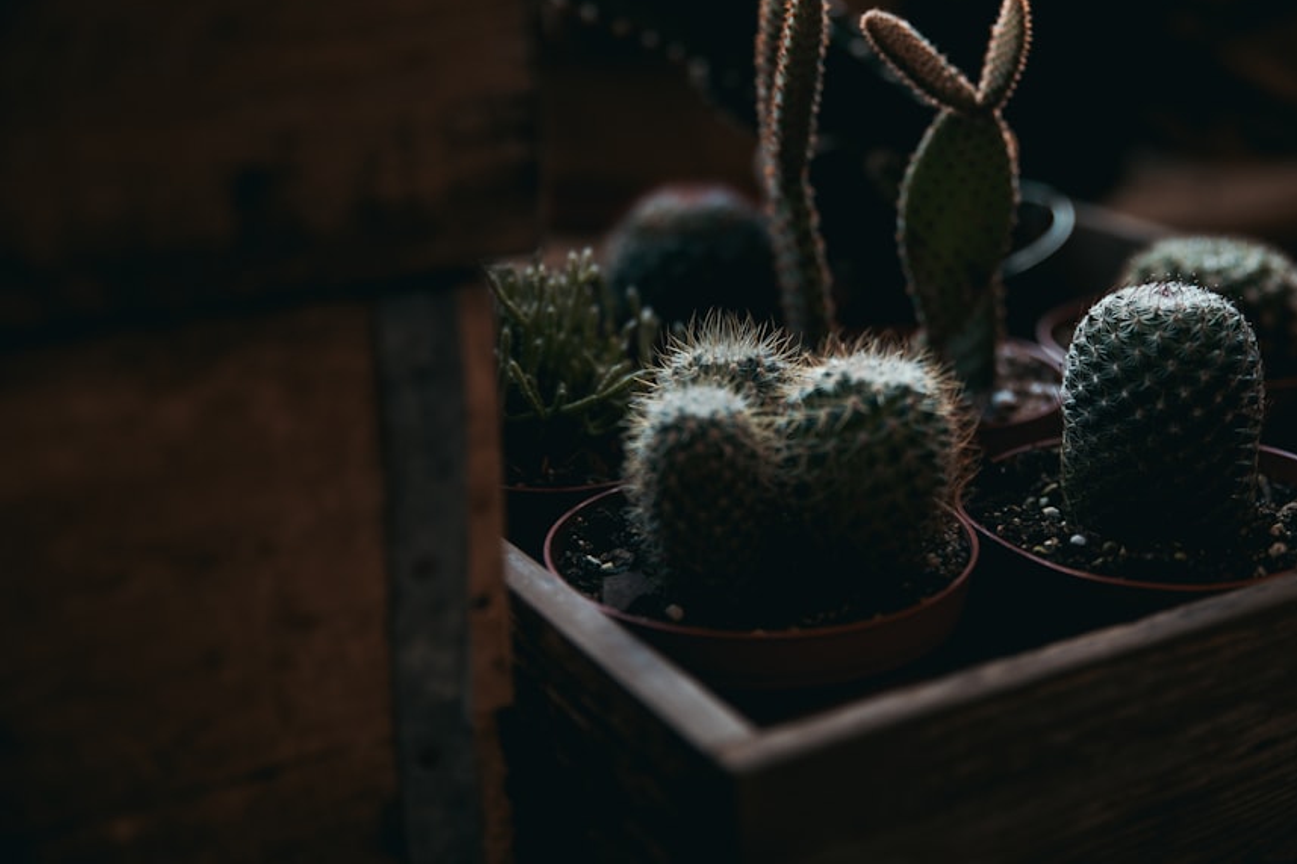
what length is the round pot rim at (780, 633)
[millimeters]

81 millimeters

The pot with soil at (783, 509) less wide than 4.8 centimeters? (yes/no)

no

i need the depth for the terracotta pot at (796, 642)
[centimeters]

41.0 centimeters

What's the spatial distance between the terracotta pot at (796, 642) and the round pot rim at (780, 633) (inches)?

0.2 inches

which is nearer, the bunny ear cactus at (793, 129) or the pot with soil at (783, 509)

the pot with soil

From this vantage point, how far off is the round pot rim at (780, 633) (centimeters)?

41.3 centimeters

